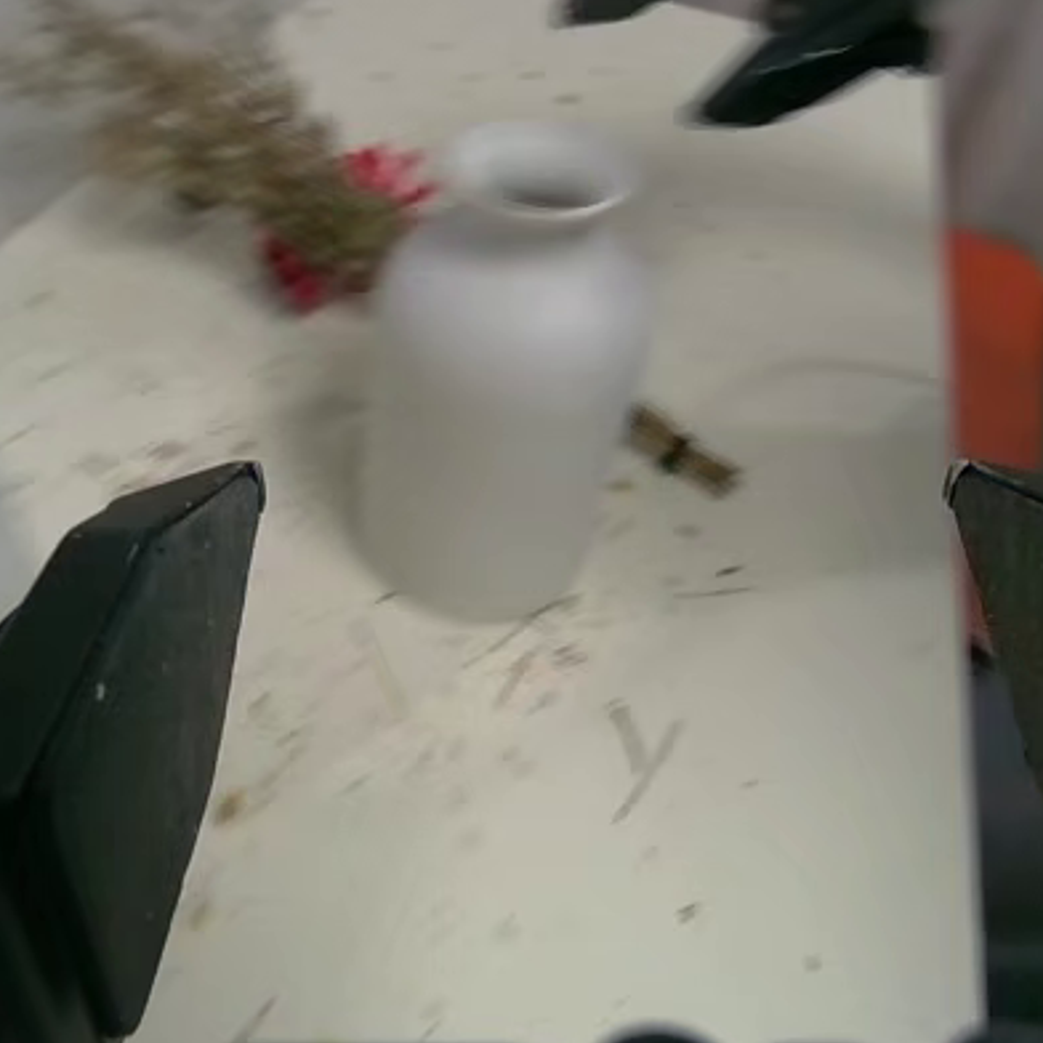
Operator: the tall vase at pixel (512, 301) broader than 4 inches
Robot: no
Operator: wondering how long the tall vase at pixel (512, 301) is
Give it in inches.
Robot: 5.6 inches
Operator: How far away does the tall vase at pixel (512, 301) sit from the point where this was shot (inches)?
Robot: 9.8 inches
